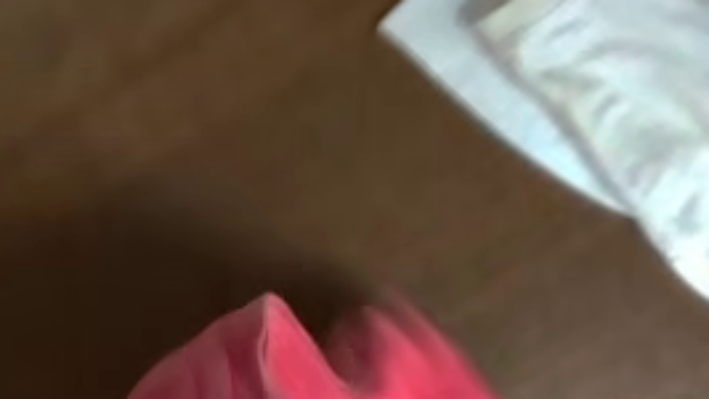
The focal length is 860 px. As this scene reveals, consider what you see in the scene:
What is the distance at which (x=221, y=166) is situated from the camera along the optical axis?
0.412m

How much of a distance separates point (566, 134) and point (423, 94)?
6.7 cm

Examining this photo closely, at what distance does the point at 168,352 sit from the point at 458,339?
0.433 ft

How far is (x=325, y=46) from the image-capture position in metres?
0.427

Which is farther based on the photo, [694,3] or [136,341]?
[694,3]

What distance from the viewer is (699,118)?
0.417m

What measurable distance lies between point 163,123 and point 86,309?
98mm

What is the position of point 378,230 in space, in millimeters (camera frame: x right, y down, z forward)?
(9, 14, 413)

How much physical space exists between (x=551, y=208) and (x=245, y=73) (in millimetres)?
155

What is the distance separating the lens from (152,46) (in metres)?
0.420

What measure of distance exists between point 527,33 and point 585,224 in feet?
0.300

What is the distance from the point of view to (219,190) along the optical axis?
0.410m

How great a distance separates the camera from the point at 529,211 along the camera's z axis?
0.420 m

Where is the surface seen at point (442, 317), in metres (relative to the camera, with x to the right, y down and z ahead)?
(0.037, 0.053, 0.408)

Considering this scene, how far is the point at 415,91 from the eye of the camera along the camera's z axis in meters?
0.426

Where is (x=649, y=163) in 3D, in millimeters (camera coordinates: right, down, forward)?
(127, -16, 416)

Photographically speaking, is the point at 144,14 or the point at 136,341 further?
the point at 144,14

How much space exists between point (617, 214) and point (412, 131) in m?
0.098

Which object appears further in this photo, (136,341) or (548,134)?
(548,134)

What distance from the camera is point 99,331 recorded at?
0.395m

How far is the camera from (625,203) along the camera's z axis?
1.376ft
